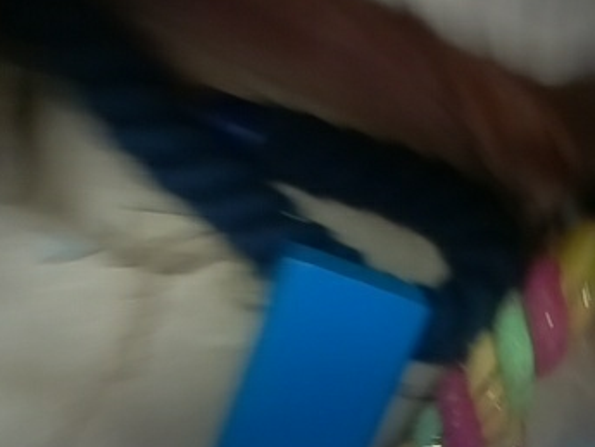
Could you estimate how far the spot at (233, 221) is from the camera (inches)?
Approximately 4.6 in.
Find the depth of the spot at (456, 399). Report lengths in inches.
Roughly 4.5 in from the viewpoint.
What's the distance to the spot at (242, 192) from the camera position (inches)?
About 4.6 in.
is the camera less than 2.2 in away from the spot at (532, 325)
no
